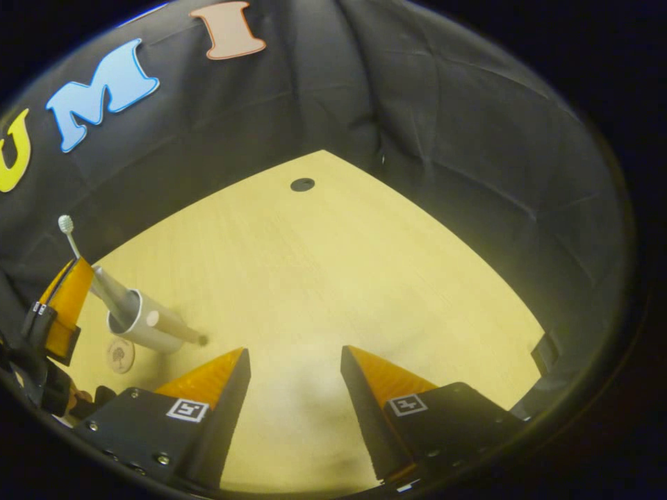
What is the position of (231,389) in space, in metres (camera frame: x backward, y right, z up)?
(-0.082, -0.047, -0.080)

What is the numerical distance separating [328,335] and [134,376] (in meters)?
0.343

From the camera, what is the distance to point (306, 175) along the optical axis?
521 millimetres

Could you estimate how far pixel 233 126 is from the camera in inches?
18.88

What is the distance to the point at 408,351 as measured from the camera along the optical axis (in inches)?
9.35

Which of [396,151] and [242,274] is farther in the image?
[396,151]

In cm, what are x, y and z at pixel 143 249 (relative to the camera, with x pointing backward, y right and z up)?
(-39.4, -45.4, 0.5)

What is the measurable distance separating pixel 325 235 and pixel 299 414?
1.014 ft

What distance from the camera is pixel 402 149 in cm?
55.7

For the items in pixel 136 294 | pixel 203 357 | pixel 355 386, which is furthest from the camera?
pixel 203 357

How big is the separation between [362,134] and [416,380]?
0.748 meters

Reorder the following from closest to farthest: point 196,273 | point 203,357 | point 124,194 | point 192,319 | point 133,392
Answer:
point 133,392, point 203,357, point 192,319, point 196,273, point 124,194

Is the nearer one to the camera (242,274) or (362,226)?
(242,274)

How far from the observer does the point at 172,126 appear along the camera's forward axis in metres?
0.372

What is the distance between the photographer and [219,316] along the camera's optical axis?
0.285 metres

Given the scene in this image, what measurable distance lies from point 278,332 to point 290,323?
2.1 centimetres

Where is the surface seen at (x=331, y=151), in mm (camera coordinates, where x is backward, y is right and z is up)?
(-693, 5, 381)

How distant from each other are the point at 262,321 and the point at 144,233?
0.465 m

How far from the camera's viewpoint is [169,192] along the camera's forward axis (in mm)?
485

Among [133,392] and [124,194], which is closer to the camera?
[133,392]

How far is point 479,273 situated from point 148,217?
2.657ft

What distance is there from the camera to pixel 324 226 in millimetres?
391

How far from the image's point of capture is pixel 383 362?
119 millimetres
